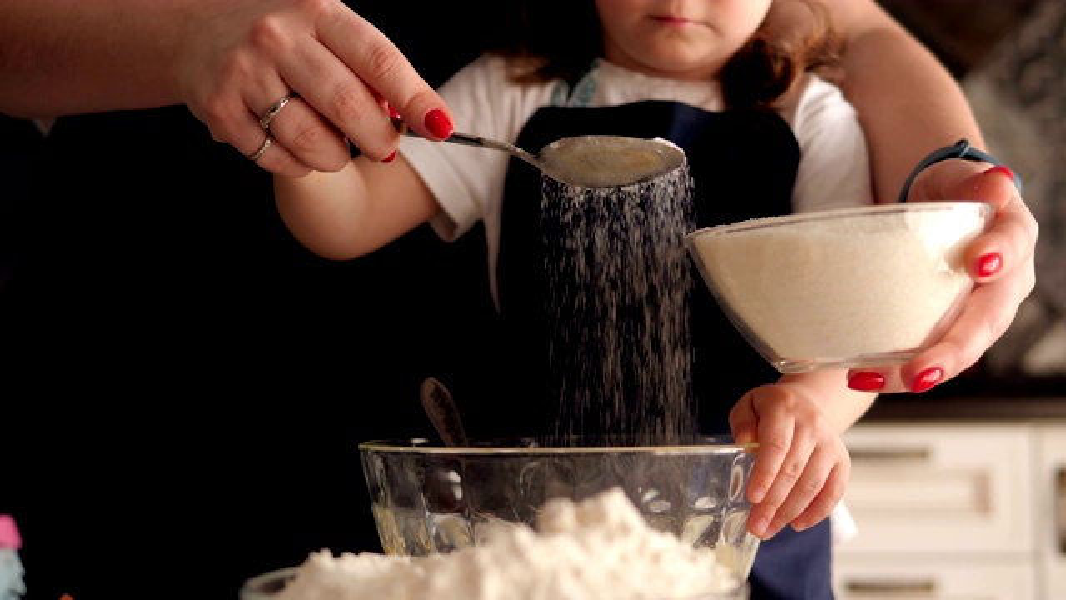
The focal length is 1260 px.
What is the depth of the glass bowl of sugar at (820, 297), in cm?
72.3
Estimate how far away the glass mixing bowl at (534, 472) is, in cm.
66.1
